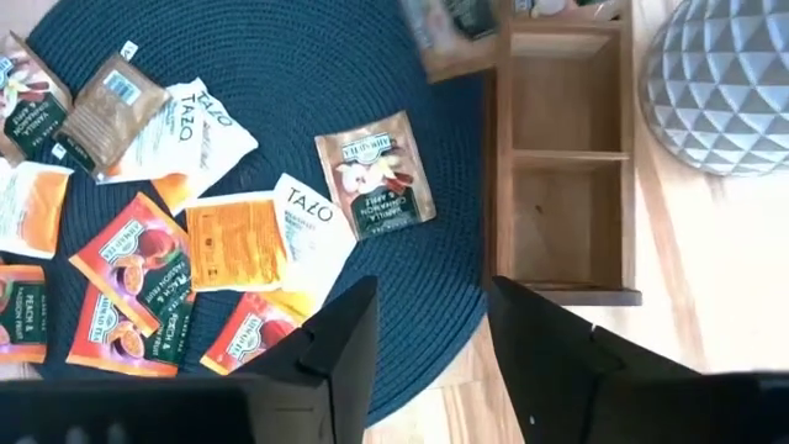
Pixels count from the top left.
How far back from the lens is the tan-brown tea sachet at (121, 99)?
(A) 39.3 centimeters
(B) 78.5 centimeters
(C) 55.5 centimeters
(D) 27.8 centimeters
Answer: (D)
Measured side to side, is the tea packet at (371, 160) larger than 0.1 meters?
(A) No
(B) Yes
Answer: (A)
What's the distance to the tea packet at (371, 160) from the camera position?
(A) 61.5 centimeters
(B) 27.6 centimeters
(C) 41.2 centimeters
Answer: (B)
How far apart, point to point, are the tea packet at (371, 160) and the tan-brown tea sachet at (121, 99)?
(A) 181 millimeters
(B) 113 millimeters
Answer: (A)
